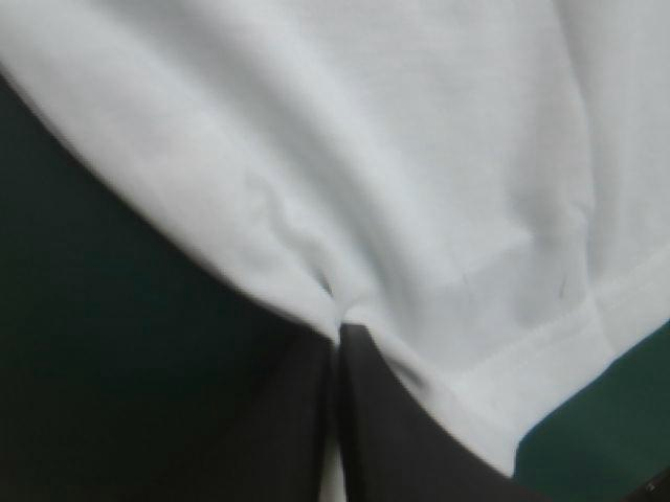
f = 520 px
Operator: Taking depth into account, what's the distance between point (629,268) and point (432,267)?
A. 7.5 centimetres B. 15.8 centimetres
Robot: A. 7.5 centimetres
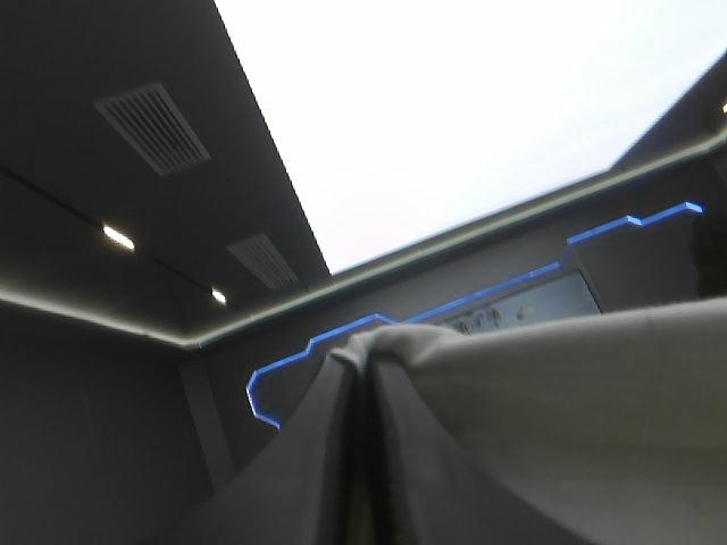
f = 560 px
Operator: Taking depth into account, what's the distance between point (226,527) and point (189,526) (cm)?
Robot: 0.5 centimetres
